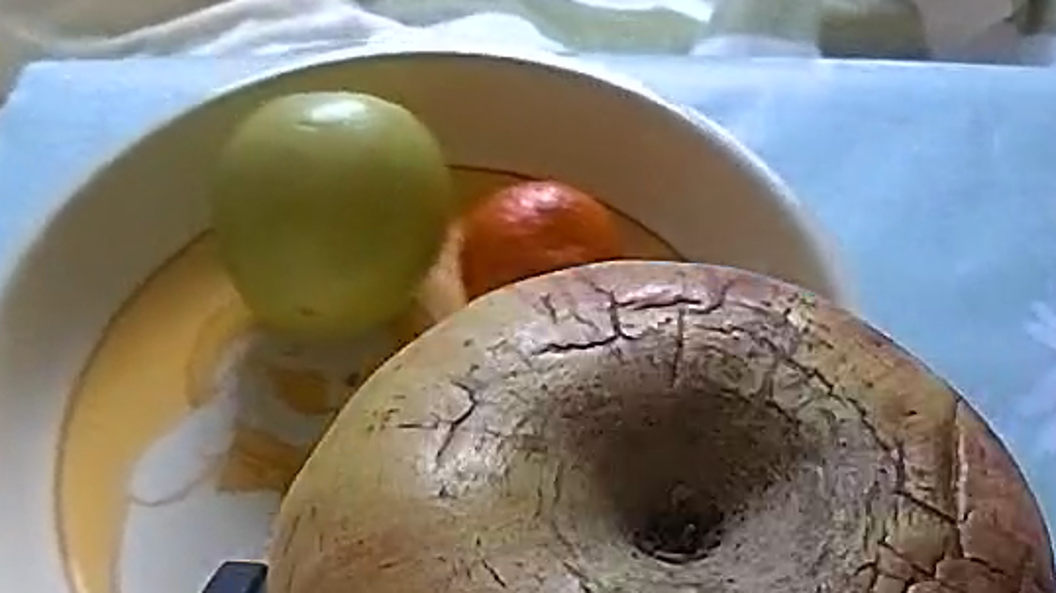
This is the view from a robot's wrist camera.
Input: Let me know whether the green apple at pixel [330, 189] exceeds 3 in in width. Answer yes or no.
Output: No
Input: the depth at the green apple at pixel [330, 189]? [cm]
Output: 25.1
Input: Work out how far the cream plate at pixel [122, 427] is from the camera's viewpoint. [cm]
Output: 25.7
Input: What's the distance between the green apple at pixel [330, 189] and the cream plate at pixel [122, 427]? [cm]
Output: 7.6
